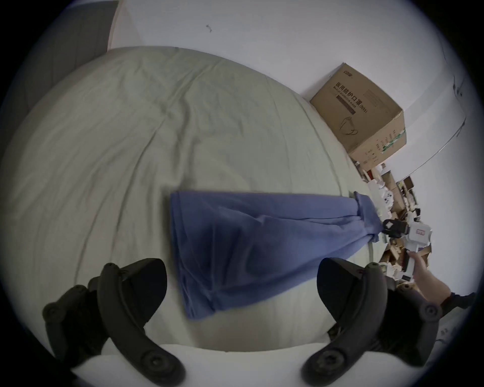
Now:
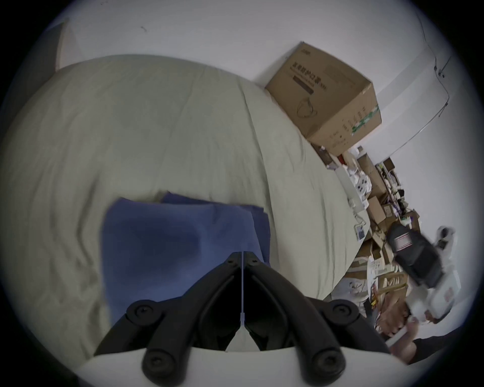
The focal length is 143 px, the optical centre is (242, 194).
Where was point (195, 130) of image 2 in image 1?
[295, 137]
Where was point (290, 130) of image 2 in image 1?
[337, 145]
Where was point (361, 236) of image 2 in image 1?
[386, 241]
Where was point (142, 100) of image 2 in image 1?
[245, 98]
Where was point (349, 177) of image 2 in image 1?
[378, 190]
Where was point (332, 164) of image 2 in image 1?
[364, 178]
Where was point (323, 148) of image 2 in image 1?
[358, 163]
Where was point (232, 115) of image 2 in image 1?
[307, 128]
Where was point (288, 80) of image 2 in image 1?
[332, 98]
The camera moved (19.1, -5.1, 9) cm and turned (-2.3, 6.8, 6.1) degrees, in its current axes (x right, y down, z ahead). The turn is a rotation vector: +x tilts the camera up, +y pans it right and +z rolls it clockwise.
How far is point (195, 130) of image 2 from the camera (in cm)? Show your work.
Same point in image 1: (295, 137)
Lens distortion: too large to triangulate
Depth by eye ≈ 28.7 cm
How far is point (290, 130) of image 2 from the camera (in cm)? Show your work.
Same point in image 1: (337, 145)
Lens distortion: too large to triangulate
Depth by eye ≈ 59.0 cm
